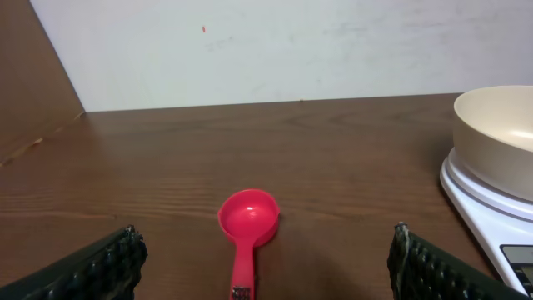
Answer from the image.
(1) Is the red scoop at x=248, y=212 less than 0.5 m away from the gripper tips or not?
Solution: yes
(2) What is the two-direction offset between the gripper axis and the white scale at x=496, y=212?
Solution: right 0.226 m, then down 0.100 m
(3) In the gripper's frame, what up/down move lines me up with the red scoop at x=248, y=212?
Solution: down 0.131 m
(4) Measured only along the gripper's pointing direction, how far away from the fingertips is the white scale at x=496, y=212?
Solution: 0.141 m
